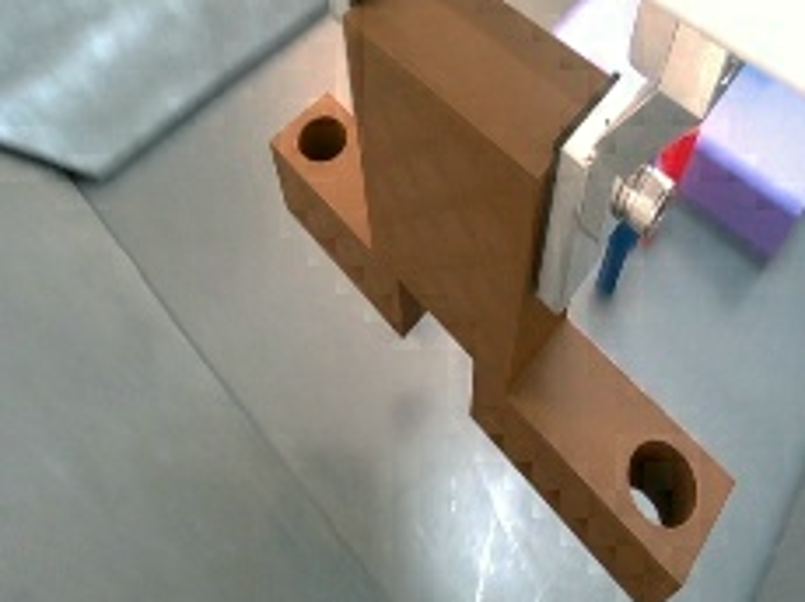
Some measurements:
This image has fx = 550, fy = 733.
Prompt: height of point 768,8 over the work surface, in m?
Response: 0.327m

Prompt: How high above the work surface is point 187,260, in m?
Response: 0.000m

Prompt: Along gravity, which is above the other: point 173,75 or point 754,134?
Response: point 754,134

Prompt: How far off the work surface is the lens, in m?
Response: 0.364m

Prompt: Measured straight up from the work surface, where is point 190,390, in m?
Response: 0.027m

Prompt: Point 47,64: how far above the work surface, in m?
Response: 0.064m

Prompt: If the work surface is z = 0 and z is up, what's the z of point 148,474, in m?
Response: 0.074m

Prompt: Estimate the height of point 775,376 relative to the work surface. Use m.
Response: 0.000m

